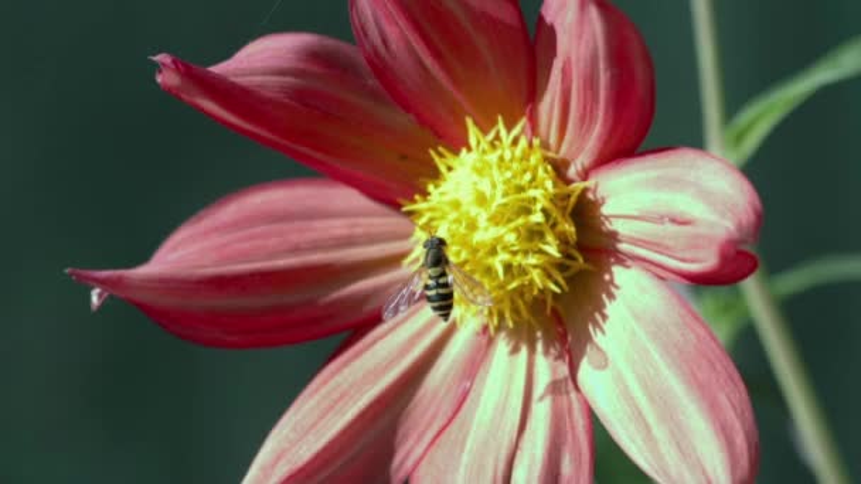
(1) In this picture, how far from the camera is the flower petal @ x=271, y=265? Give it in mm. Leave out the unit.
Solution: 203
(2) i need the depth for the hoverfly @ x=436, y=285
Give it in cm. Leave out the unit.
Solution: 19.9
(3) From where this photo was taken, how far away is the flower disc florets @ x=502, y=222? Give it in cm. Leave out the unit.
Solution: 20.2
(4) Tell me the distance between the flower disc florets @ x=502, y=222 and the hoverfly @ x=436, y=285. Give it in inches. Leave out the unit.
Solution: 0.4
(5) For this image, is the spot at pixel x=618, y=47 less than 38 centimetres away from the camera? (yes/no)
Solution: yes
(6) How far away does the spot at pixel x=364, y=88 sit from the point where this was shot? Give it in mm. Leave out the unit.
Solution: 202
